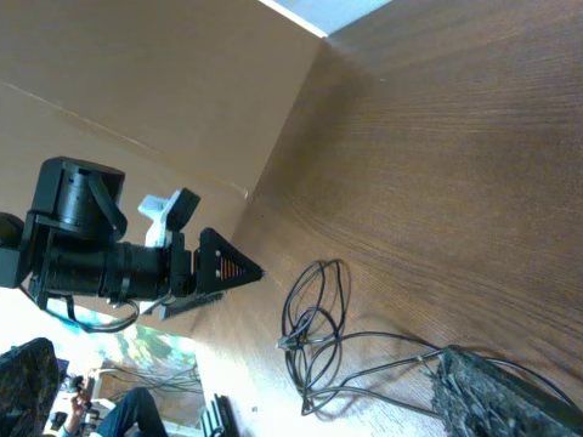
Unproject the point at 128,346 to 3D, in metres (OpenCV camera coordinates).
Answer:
(-1.034, 0.812, 2.396)

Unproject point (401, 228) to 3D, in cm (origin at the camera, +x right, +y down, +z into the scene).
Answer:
(11.9, 1.1, 44.6)

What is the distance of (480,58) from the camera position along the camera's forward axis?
44.3 centimetres

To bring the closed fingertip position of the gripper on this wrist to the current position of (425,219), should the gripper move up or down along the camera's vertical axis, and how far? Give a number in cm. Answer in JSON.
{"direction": "up", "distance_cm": 3.4}

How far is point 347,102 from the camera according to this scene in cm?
69.2

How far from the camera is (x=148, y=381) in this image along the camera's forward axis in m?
2.37

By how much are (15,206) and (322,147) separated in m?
0.65

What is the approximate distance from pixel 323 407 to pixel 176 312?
0.643ft

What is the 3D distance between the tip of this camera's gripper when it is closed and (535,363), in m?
0.26

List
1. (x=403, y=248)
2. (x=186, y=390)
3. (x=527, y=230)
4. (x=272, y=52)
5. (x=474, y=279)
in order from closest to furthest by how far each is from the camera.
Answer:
(x=527, y=230) < (x=474, y=279) < (x=403, y=248) < (x=272, y=52) < (x=186, y=390)

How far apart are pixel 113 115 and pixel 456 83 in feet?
2.21

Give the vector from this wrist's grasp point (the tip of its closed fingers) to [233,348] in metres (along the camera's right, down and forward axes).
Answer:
(-0.095, 0.202, 0.614)

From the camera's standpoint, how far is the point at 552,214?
30.9 cm

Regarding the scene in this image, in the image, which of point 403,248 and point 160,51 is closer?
point 403,248

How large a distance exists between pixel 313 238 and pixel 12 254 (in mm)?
408

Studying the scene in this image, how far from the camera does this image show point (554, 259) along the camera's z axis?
294mm

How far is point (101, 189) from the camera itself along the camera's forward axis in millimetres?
326

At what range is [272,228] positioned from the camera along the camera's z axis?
0.77 meters

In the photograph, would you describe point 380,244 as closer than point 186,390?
Yes

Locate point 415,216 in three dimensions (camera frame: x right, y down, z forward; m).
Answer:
(0.131, -0.002, 0.434)

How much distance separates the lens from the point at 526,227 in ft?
1.05

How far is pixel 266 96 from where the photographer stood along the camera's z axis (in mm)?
922

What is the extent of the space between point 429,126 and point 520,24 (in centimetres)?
12.5

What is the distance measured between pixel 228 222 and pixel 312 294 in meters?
0.45

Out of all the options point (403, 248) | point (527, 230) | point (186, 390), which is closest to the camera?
point (527, 230)

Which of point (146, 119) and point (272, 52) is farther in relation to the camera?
point (272, 52)

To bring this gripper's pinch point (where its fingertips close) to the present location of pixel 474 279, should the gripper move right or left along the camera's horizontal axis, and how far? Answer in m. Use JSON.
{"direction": "right", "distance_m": 0.160}
